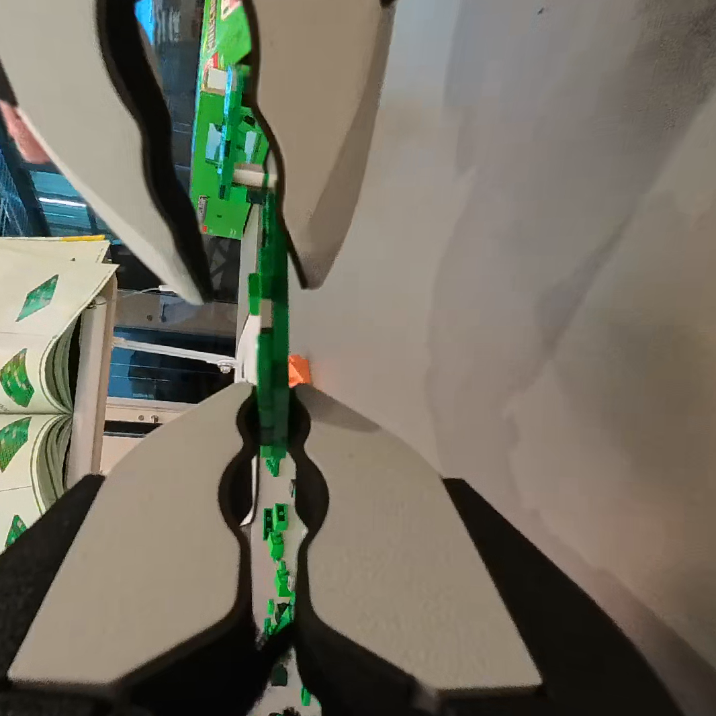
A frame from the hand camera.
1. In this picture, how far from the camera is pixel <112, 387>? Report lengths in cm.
It's about 397.0 cm away.
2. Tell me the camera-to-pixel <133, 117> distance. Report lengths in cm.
It's 10.7 cm away.
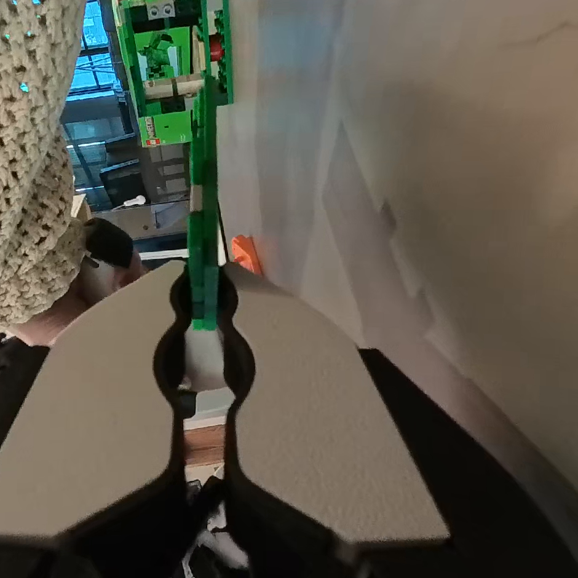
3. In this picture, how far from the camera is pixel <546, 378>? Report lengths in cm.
It's about 8.5 cm away.
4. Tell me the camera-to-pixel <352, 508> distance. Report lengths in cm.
It's 6.9 cm away.
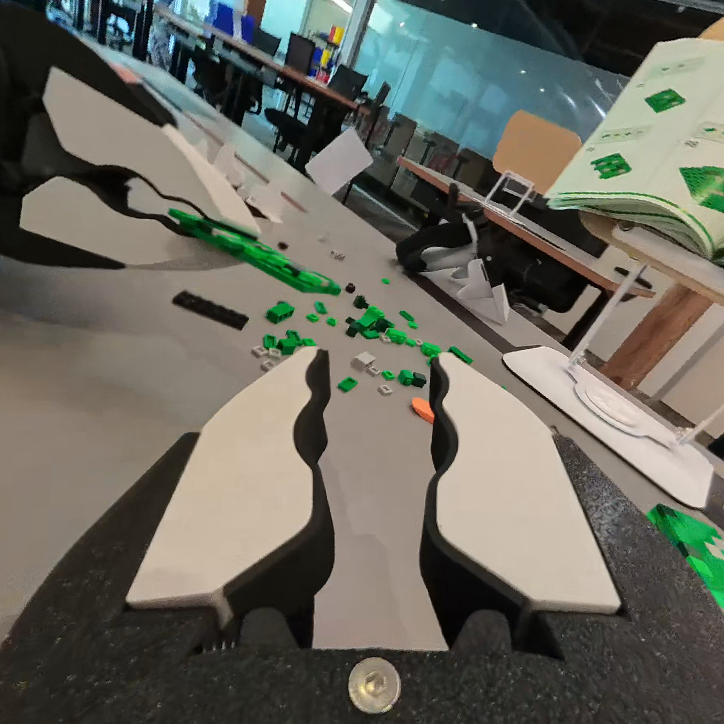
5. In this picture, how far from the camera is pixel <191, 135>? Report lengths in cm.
It's about 84.9 cm away.
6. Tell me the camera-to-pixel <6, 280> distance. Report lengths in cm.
It's 24.9 cm away.
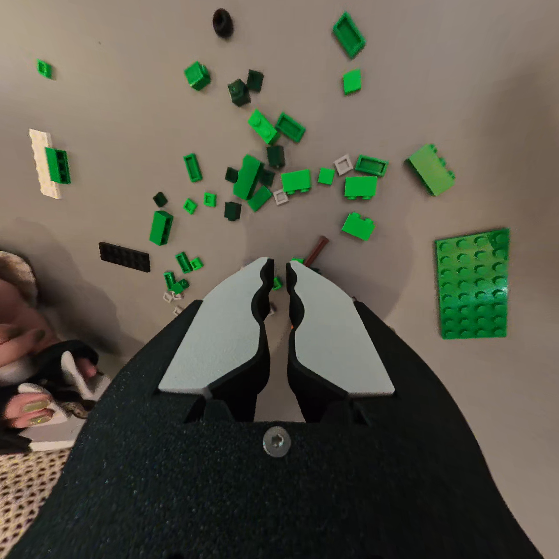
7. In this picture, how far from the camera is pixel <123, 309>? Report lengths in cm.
It's about 22.8 cm away.
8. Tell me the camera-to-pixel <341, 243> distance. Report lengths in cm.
It's 14.9 cm away.
